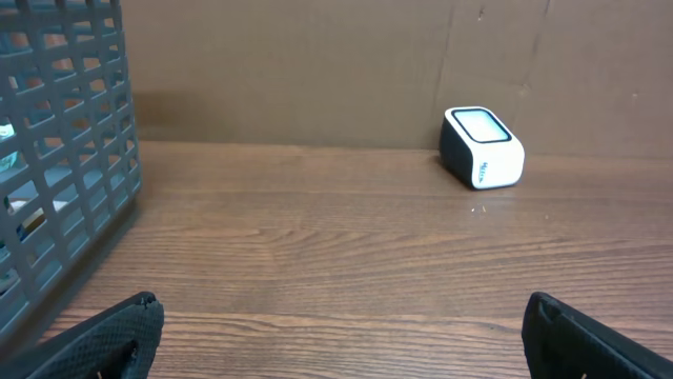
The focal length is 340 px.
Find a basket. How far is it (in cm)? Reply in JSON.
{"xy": [63, 158], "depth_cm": 27.5}
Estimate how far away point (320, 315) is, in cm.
30.1
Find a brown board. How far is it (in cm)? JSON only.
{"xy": [294, 73], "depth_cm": 56.7}
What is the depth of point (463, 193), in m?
0.49
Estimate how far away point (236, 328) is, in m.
0.29
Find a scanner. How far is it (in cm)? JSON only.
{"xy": [483, 147], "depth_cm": 48.0}
